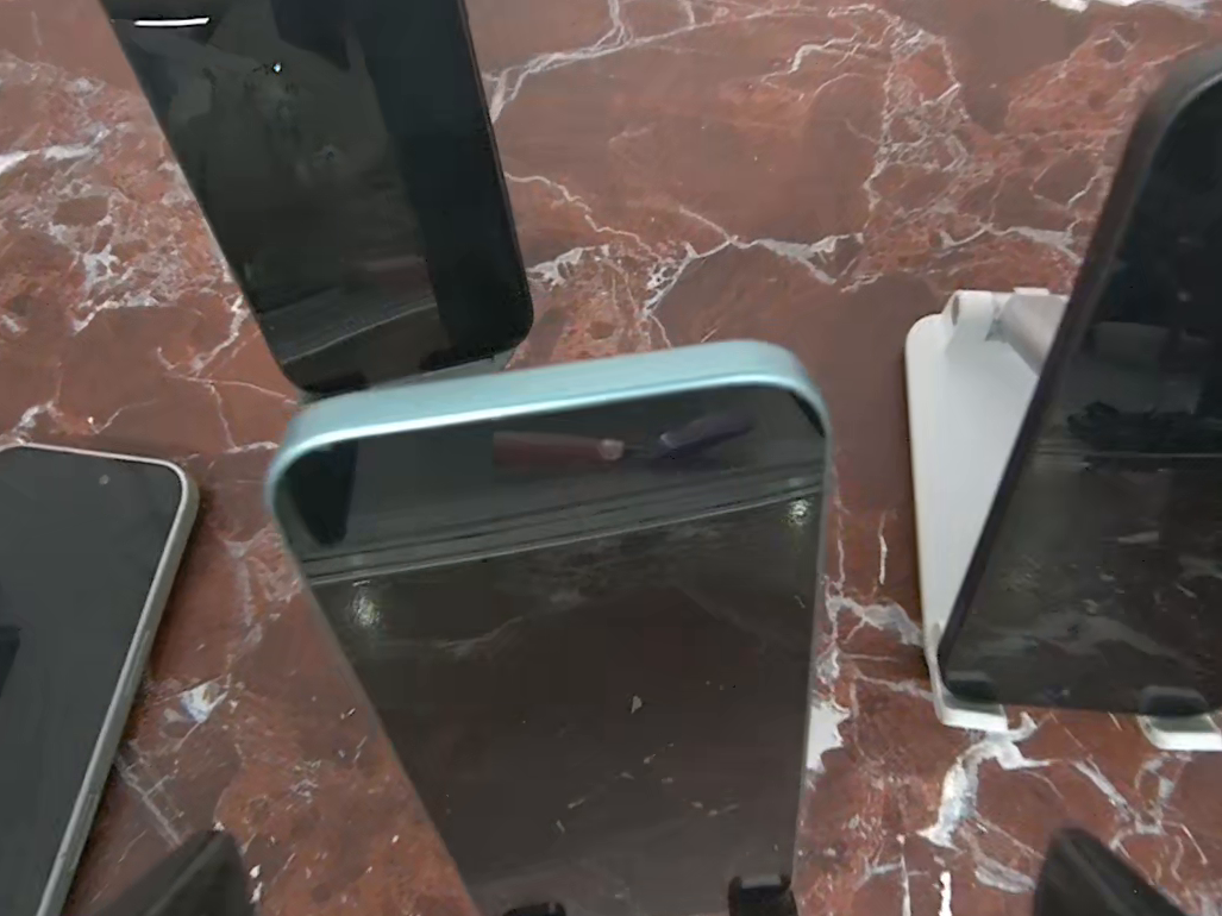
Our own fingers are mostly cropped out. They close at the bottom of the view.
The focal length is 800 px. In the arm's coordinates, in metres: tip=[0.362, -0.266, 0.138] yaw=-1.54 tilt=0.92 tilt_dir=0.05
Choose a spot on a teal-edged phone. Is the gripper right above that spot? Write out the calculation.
Teal-edged phone: at (552, 534)
Where the gripper would land: (641, 871)
Error right in the image ≈ -0.011 m
Error up in the image ≈ 0.038 m
Image right, in the arm's axes = (cos(yaw), sin(yaw)) = (cos(-1.54), sin(-1.54)) = (0.031, -1.000)
Image up, in the arm's axes = (-sin(yaw), cos(yaw)) = (1.000, 0.031)
Move = error right · image right + error up · image up = -0.011 · (0.031, -1.000) + 0.038 · (1.000, 0.031) = (0.038, 0.012) m
Goal = tip + move = (0.362, -0.266) + (0.038, 0.012) = (0.400, -0.254) m
Length of the move = √(0.038² + 0.012²) = 0.040 m
Lined up (within 0.02 m)? 0.040 ≥ 0.02, so no
